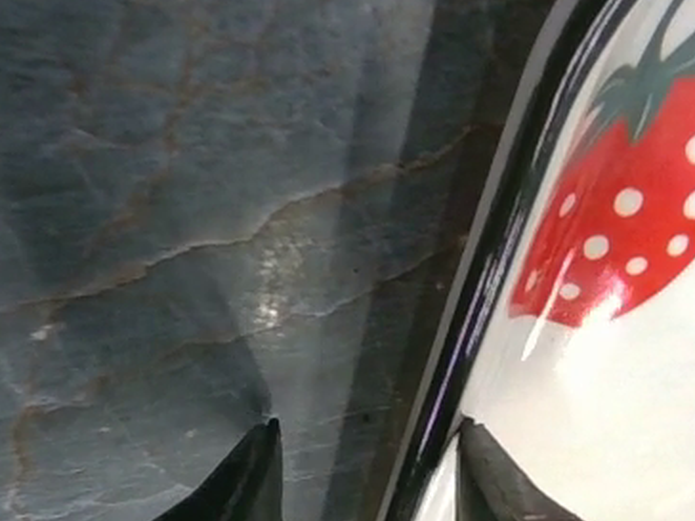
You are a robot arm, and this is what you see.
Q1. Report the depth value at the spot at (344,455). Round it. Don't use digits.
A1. Sixteen centimetres

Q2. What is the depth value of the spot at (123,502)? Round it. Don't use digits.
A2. Fifteen centimetres

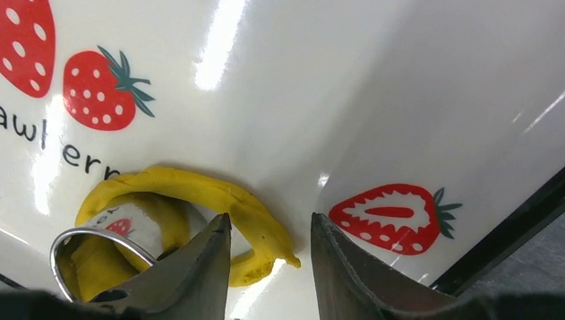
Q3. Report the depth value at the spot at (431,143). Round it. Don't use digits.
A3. Twelve centimetres

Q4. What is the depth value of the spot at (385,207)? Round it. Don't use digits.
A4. Fourteen centimetres

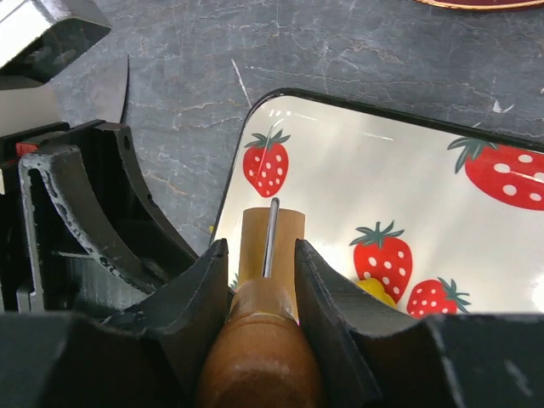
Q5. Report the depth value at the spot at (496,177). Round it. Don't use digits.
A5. Twenty-five centimetres

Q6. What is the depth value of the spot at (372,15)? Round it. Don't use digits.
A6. Thirty centimetres

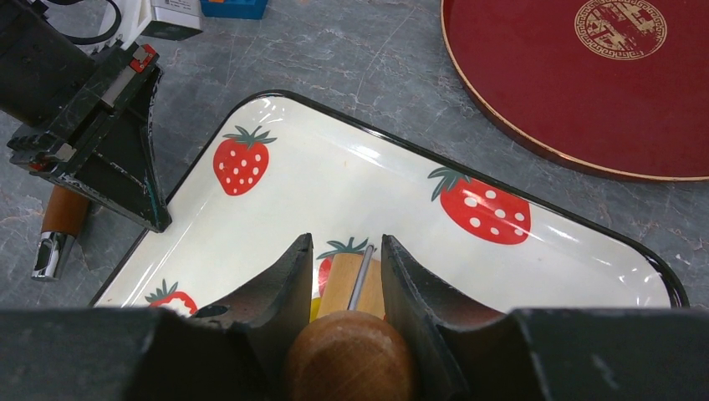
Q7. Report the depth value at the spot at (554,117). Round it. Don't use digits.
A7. Twenty-eight centimetres

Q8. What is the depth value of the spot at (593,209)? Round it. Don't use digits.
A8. Twenty-six centimetres

